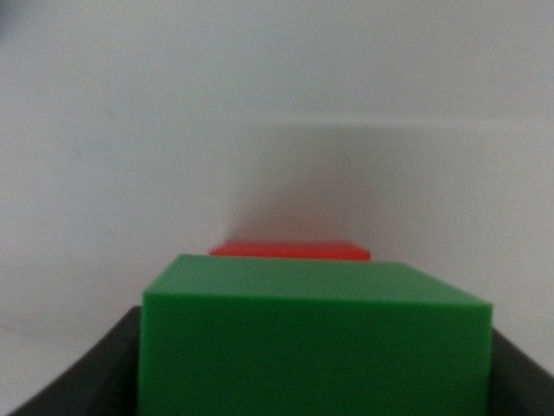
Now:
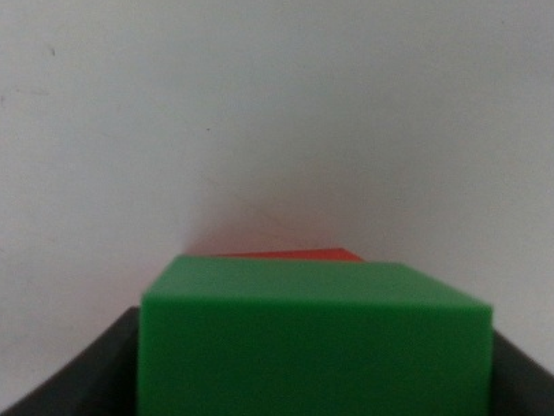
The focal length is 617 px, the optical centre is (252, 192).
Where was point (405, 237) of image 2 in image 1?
[397, 222]
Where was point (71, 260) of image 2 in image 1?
[139, 266]
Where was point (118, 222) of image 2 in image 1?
[171, 234]
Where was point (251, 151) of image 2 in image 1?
[267, 168]
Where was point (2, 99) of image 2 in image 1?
[76, 151]
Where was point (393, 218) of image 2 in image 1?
[385, 208]
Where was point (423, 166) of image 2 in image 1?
[405, 164]
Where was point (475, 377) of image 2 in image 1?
on the gripper
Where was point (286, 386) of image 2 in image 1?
moved
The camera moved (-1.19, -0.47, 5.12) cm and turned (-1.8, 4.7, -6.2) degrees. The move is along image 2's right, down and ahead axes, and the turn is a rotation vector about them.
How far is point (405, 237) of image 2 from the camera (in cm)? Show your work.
Match in image 1: (397, 222)
Lens distortion: small
Corrected for the turn = (397, 222) rotated by (1.8, -4.7, 6.2) degrees = (341, 215)
Disparity in x = 341 - 405 = -64 px
Pixels from centre = 341 - 252 = 89 px
Depth = (focal length * move right - pixels from centre * move ahead) / disparity = (617 * (-1.19) - 89 * 5.12) / (-64) = (-734.23 - 455.68) / (-64) = -1189.91 / (-64) = 18.6 cm
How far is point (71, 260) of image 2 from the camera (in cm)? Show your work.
Match in image 1: (139, 266)
Lens distortion: small
Corrected for the turn = (139, 266) rotated by (1.8, -4.7, 6.2) degrees = (80, 232)
Disparity in y = 232 - 260 = -28 px
Pixels from centre = 232 - 192 = 40 px
Depth = (focal length * move down - pixels from centre * move ahead) / disparity = (617 * (-0.47) - 40 * 5.12) / (-28) = (-289.99 - 204.8) / (-28) = -494.79 / (-28) = 17.7 cm
